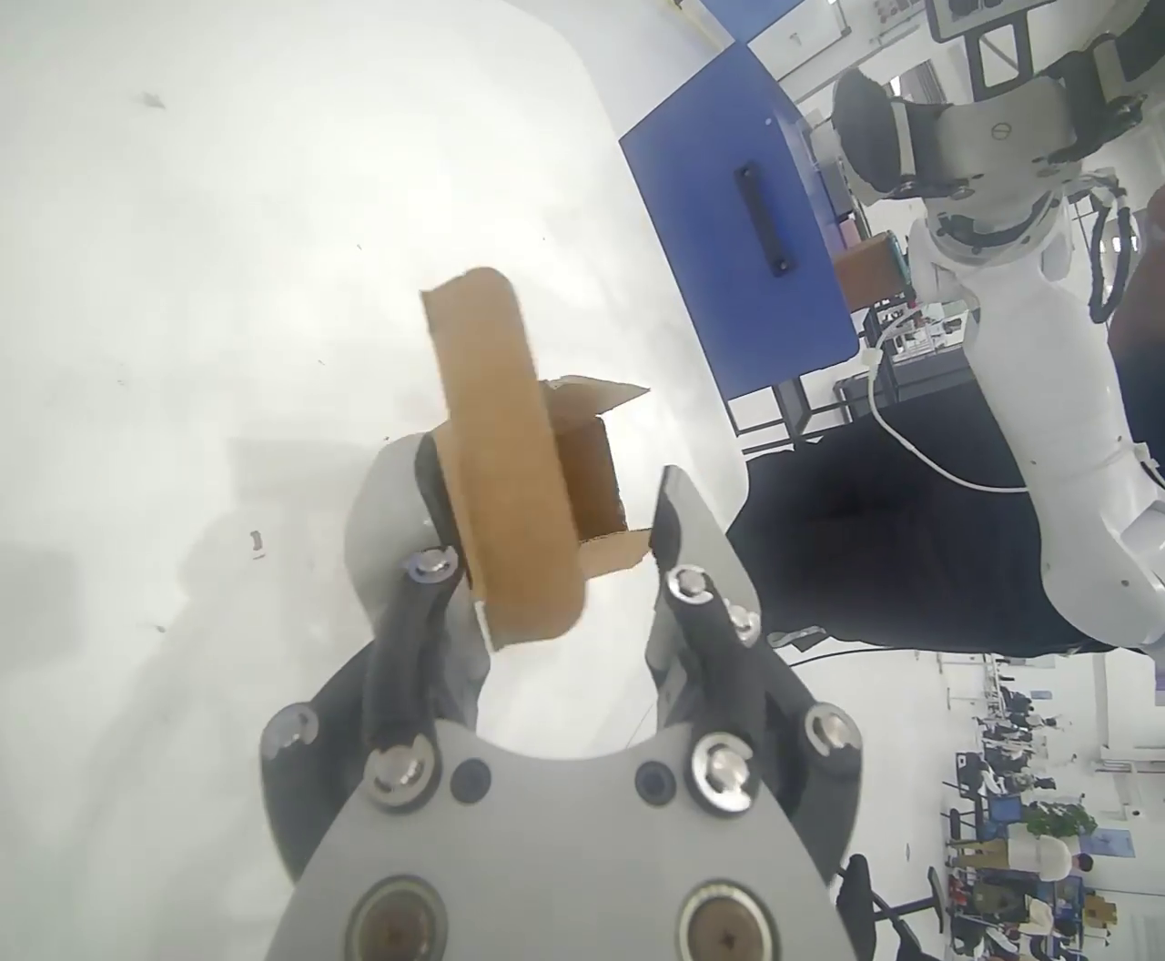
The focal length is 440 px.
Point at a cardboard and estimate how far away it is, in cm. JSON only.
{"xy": [523, 451], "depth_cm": 8.5}
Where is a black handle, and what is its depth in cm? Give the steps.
Pixel: (746, 175)
Edges: (743, 165), (783, 274)
Size in the image = sqrt((783 - 743)^2 + (274 - 165)^2) = 116 px
Physical size ≈ 14.0 cm
Depth = focal length * physical size / size in the image = 440 * 14.0 / 116 = 53.1 cm
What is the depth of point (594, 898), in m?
0.047
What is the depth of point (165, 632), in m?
0.150
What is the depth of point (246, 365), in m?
0.189
